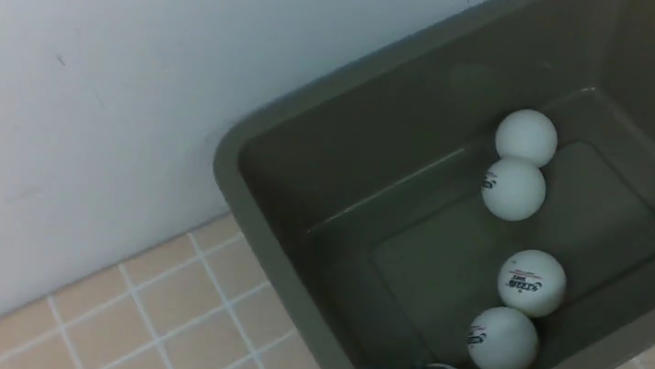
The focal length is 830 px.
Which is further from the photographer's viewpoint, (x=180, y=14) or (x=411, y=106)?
(x=411, y=106)

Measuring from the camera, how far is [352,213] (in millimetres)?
551

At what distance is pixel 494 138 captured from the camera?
0.574 metres

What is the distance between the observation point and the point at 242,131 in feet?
1.580

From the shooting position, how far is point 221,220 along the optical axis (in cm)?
56.7

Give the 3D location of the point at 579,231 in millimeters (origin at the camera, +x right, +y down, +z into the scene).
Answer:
(161, 30, 522)

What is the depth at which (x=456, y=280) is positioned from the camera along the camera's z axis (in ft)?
1.682

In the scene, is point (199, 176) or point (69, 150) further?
point (199, 176)

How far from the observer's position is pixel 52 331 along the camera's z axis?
0.535 m

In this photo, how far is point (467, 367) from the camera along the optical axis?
480 millimetres

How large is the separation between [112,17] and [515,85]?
0.269 m

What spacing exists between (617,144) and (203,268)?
290 millimetres

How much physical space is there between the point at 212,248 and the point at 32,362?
0.129 meters

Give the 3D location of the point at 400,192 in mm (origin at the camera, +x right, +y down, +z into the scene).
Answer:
(49, 6, 555)

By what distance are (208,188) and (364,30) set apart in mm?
145

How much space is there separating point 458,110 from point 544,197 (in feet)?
0.266

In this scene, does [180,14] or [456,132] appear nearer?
[180,14]

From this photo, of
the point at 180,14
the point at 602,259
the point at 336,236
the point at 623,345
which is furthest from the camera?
the point at 336,236

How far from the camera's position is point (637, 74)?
542 mm

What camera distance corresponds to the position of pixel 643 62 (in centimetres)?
53.3

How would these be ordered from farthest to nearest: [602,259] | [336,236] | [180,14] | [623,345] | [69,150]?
[336,236] → [602,259] → [69,150] → [180,14] → [623,345]

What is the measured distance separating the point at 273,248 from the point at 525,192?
166 mm

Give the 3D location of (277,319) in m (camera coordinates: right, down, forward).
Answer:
(-0.031, 0.085, 0.519)
